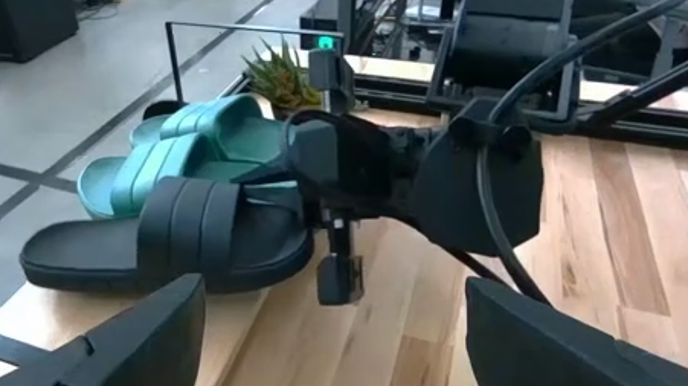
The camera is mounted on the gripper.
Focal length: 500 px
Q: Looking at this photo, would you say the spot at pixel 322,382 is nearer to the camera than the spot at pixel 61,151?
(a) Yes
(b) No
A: (a)
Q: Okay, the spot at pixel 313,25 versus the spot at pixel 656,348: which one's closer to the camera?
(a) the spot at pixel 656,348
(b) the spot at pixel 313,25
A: (a)
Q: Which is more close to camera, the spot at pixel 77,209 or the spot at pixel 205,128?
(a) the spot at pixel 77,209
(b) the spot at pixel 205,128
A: (b)
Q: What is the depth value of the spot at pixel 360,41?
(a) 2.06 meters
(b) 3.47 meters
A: (a)
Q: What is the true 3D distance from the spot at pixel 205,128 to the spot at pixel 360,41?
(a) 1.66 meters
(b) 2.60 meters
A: (a)
